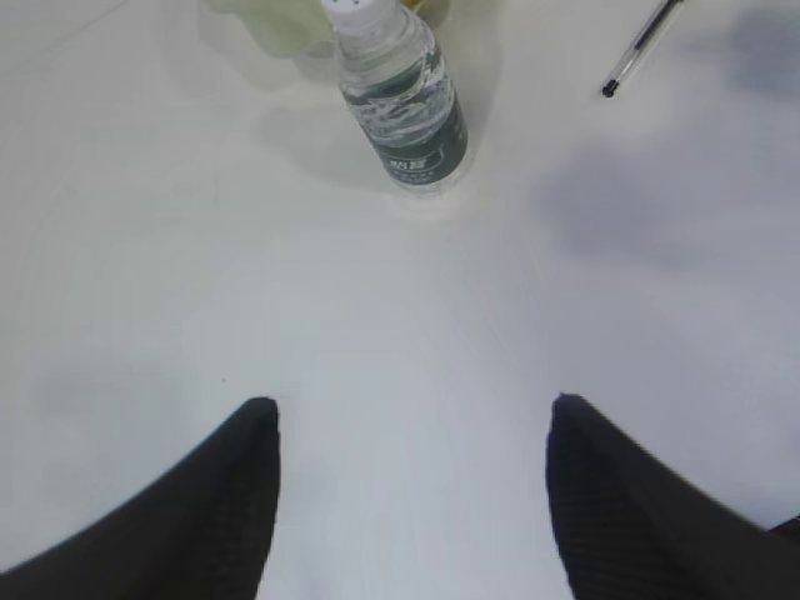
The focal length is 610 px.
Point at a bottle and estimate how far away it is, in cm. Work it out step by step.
Location: (395, 84)
Endpoints: (349, 106), (448, 73)
Size in pixels = sqrt((448 - 349)**2 + (106 - 73)**2) = 104 px
True size ~ 5.5 cm
Depth = focal length * true size / size in pixels = 610 * 5.5 / 104 = 32.3 cm
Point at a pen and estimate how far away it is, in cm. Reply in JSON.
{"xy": [656, 24], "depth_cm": 41.9}
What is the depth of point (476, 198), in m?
0.418
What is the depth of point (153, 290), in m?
0.459
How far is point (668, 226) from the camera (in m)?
0.383
